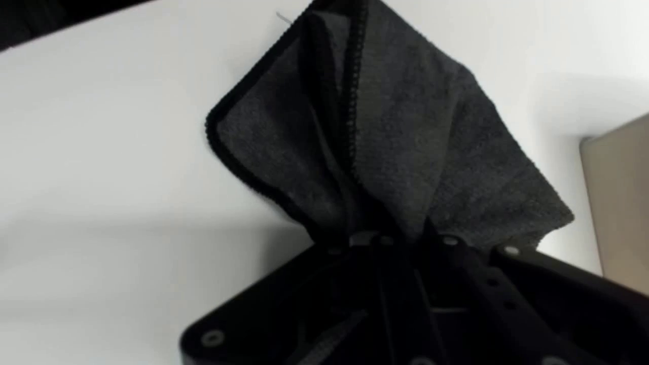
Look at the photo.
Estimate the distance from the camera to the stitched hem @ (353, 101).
approx. 14.0 centimetres
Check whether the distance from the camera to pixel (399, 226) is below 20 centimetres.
yes
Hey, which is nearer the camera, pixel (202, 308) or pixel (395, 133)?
pixel (395, 133)
